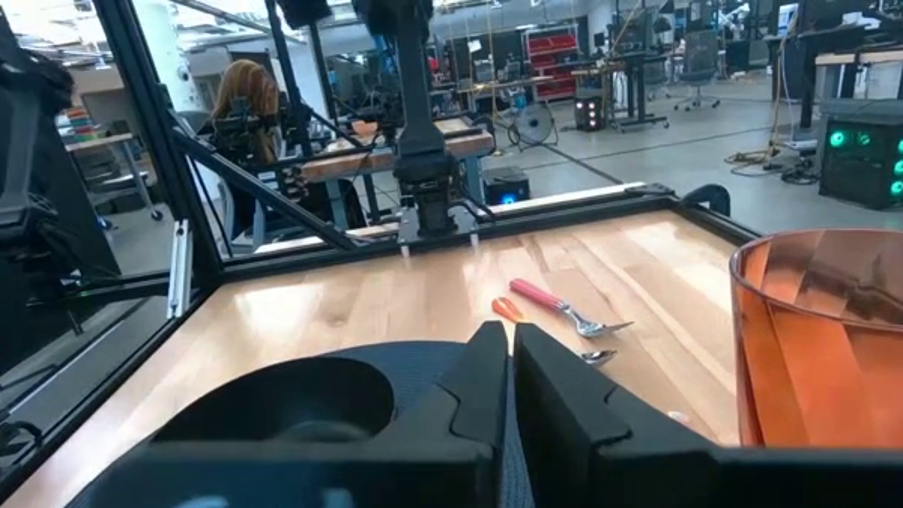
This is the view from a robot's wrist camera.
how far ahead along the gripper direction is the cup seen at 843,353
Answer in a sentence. Along where the gripper points, the separation between its tips and the cup seen at 843,353 is 4.3 centimeters.
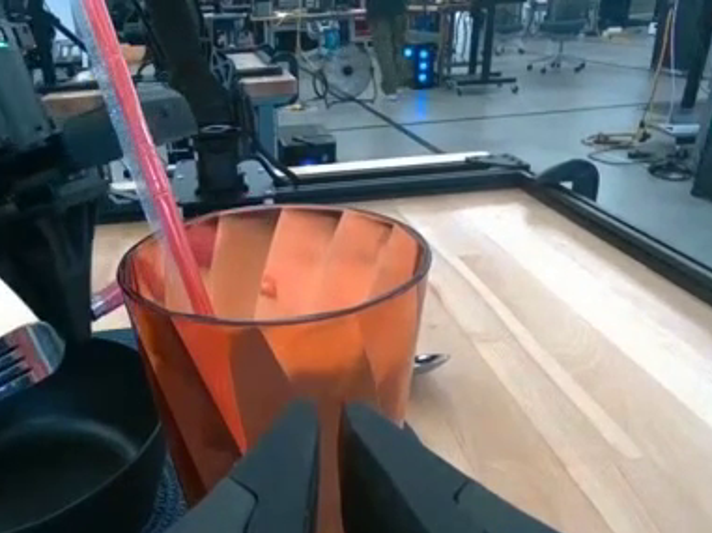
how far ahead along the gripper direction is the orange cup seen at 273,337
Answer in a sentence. Along where the gripper points, the separation between its tips and the orange cup seen at 273,337 is 3.3 centimeters.
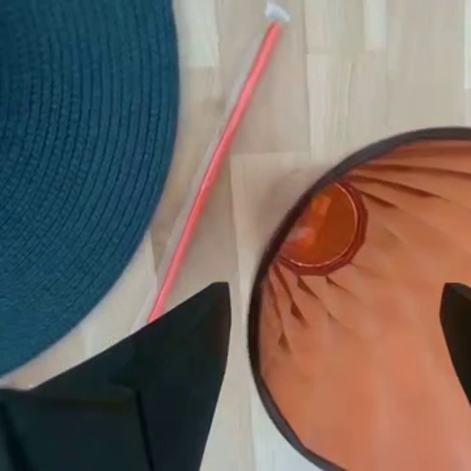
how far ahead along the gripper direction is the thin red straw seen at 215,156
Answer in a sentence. Along where the gripper points, the separation between its tips and the thin red straw seen at 215,156 is 14.7 centimeters.
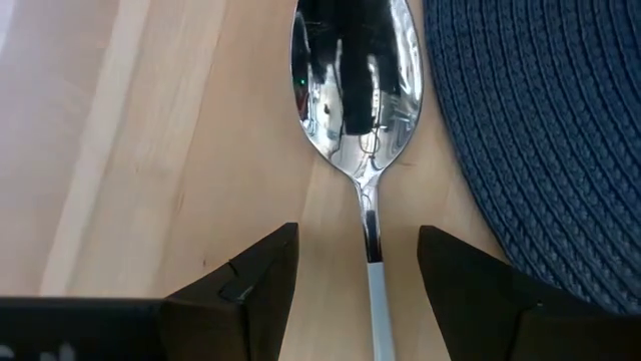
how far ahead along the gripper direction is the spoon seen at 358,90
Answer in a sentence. Along where the gripper points, the separation between its tips and the spoon seen at 358,90 is 1.8 centimeters.
